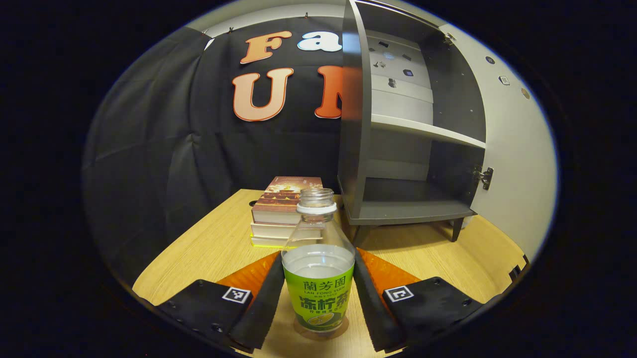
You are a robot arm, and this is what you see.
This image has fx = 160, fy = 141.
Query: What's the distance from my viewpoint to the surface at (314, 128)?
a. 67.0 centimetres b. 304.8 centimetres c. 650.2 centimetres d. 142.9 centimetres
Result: a.
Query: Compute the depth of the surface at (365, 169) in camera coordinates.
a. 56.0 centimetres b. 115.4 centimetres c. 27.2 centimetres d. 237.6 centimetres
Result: c.
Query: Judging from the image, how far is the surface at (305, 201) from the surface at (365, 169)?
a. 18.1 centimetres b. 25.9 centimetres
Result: a.
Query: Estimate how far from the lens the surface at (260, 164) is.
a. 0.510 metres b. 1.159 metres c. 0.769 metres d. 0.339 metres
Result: c.
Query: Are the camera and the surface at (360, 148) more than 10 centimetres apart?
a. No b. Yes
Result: b.
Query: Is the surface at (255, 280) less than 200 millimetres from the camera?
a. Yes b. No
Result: a.
